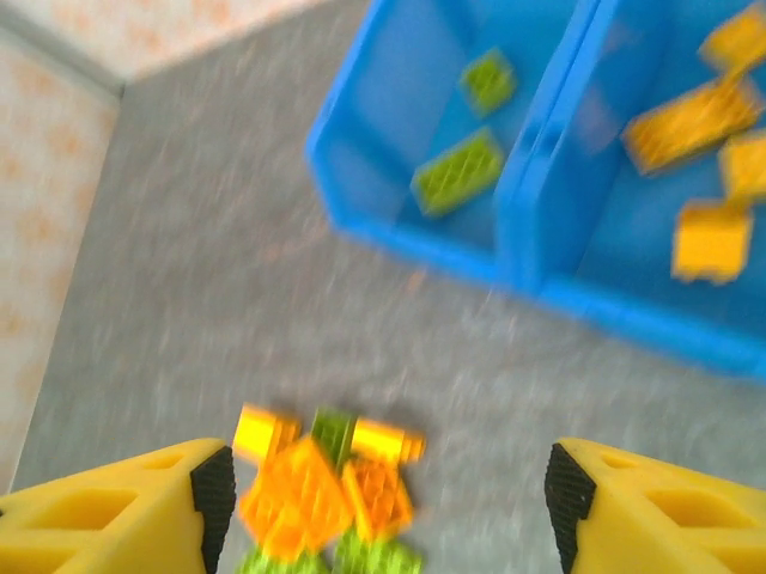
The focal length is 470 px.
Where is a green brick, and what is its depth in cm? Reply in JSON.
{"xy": [469, 168], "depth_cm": 34.7}
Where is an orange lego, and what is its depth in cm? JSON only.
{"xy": [722, 108], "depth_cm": 26.9}
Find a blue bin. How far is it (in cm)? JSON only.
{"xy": [395, 110], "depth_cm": 34.6}
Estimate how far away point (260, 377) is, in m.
0.424
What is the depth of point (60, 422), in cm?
56.6
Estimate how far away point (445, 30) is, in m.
0.363
